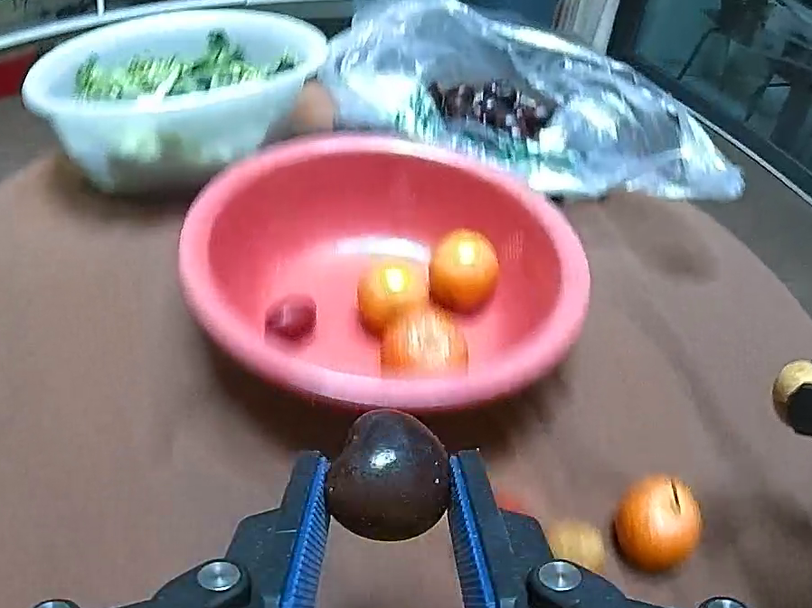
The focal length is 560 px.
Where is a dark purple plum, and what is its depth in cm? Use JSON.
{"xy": [389, 476], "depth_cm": 11.2}
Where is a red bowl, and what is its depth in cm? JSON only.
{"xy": [259, 200], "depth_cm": 32.0}
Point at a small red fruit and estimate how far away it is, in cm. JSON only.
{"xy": [291, 317], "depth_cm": 29.4}
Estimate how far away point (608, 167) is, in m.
0.381
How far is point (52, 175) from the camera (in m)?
0.410
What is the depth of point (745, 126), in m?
2.144
